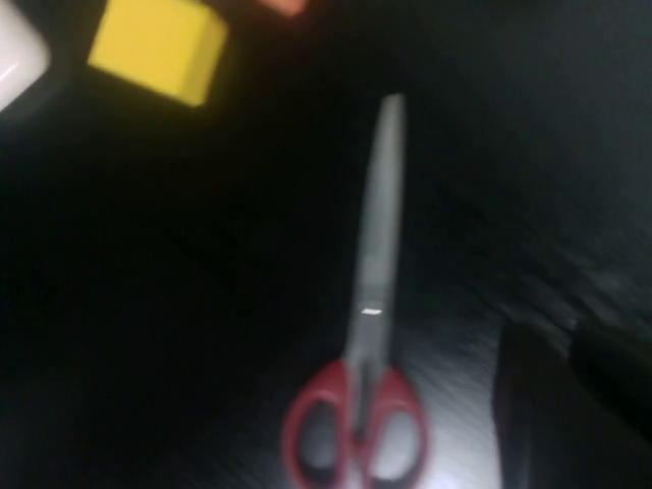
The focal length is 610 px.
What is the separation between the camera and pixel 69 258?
0.26m

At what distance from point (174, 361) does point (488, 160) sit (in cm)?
15.6

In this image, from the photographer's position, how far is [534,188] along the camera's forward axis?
0.840ft

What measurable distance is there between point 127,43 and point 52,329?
4.81 inches

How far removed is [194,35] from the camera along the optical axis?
24.4 centimetres

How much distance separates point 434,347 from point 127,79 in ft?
0.55

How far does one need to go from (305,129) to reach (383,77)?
0.04 meters

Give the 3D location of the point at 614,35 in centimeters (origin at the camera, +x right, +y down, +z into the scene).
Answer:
(11.8, -8.6, 24.6)

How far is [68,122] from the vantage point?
25.0 centimetres

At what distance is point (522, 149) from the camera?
0.829 ft

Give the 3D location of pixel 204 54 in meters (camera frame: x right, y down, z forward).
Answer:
(-0.045, -0.078, 0.245)

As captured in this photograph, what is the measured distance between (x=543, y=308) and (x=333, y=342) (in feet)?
0.30

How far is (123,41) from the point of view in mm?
244

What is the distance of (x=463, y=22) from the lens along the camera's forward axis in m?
0.24

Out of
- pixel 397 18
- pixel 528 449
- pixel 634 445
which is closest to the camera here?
pixel 528 449

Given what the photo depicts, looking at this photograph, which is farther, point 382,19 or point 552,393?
point 382,19

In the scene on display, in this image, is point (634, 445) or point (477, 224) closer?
point (634, 445)

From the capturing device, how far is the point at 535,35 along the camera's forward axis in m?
0.24

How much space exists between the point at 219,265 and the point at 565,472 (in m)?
0.20

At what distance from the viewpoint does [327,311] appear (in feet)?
0.85

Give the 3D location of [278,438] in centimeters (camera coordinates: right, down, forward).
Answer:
(-1.7, 8.1, 26.5)

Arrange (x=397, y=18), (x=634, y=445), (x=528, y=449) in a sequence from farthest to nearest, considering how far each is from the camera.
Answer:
(x=397, y=18)
(x=634, y=445)
(x=528, y=449)
